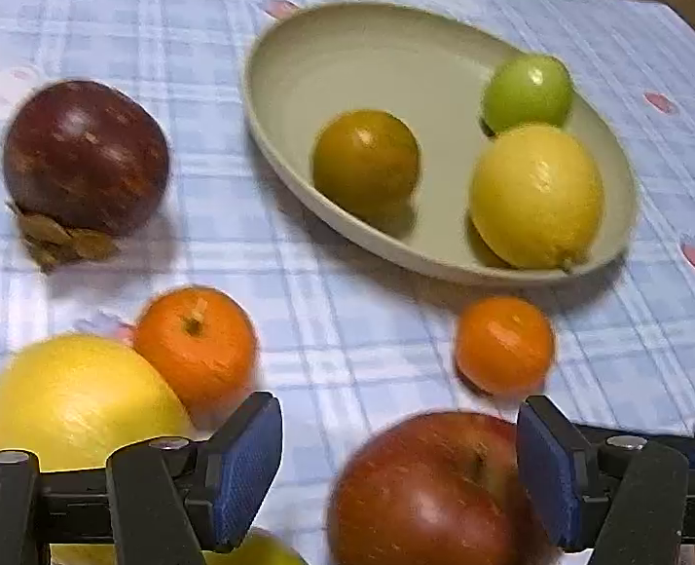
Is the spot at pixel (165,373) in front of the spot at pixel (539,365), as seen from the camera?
Yes.
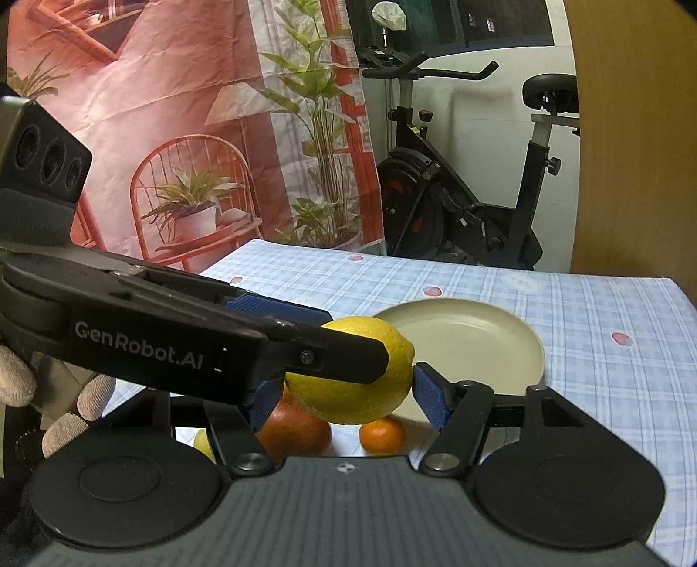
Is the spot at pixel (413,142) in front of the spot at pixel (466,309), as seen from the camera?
No.
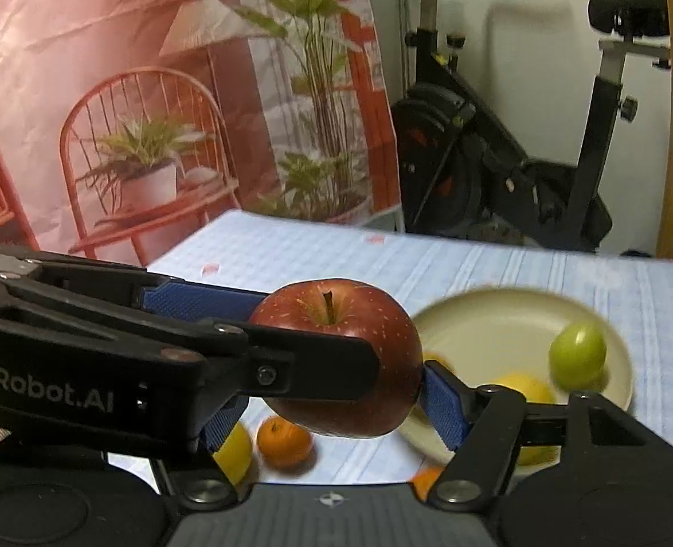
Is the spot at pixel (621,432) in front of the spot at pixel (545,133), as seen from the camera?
Yes.
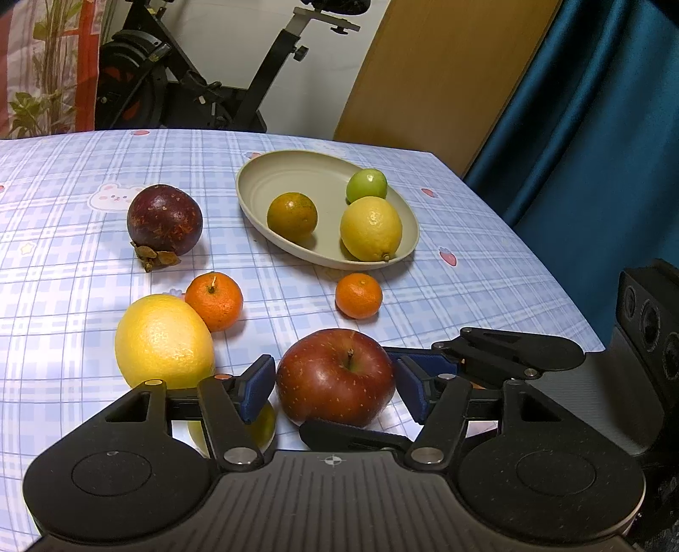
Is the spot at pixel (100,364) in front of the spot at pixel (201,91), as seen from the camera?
Yes.
